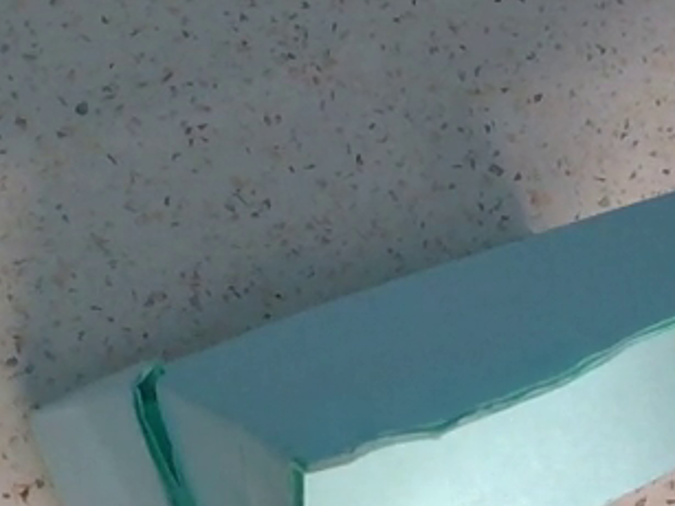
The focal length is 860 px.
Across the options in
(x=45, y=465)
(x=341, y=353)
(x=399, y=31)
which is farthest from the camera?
(x=399, y=31)

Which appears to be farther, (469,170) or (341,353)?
(469,170)

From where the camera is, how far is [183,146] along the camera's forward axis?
22.6 centimetres

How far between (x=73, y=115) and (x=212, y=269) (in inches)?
2.07

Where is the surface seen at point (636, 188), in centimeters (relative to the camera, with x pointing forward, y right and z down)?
(28.3, 9.5, -2.0)

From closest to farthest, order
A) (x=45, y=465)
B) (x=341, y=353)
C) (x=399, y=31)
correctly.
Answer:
(x=341, y=353)
(x=45, y=465)
(x=399, y=31)

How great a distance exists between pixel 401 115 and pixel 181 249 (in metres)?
0.077

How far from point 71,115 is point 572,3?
0.162 metres

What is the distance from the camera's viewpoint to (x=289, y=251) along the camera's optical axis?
0.768 ft

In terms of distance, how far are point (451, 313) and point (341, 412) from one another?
35mm

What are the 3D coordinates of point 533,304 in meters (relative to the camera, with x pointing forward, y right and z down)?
(0.128, 0.029, 0.008)

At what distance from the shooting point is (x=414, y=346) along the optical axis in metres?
0.119

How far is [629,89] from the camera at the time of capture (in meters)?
0.286

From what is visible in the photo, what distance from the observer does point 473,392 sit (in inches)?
4.11

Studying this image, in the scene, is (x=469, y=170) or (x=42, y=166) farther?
(x=469, y=170)

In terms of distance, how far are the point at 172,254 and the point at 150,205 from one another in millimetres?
14

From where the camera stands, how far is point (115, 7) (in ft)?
0.734

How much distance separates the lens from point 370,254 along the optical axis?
243 mm

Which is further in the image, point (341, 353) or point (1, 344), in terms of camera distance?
point (1, 344)

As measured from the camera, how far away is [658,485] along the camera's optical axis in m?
0.272

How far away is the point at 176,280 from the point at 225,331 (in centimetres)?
1.8

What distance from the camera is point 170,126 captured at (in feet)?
0.740

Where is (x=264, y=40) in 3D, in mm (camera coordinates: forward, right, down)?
(239, -20, -58)
